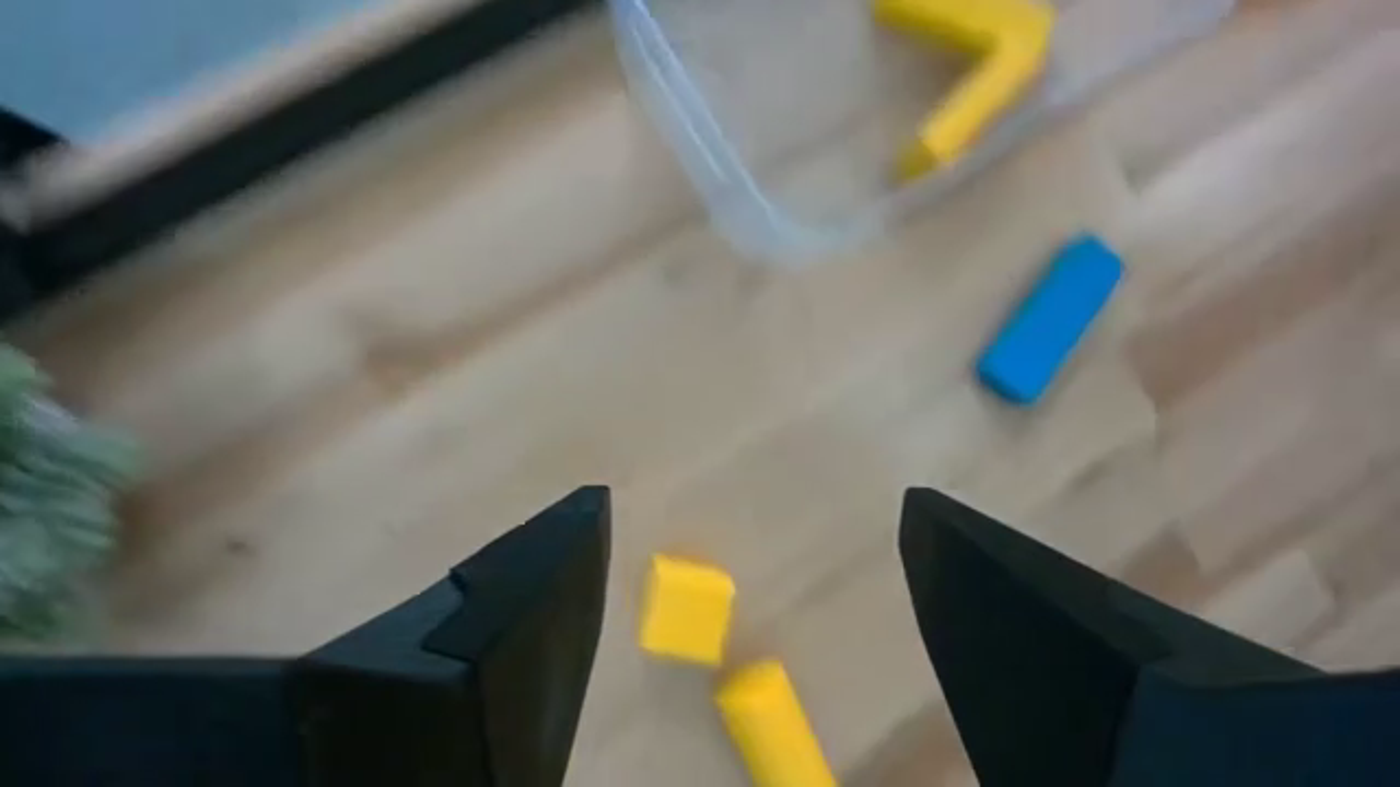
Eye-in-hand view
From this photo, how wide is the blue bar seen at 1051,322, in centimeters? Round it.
3 cm.

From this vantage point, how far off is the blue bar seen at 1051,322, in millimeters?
299 mm.

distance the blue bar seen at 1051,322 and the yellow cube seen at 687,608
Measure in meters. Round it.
0.19 m.

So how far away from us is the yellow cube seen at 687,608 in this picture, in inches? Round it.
10 in.

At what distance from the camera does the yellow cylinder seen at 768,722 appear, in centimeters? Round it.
27 cm.

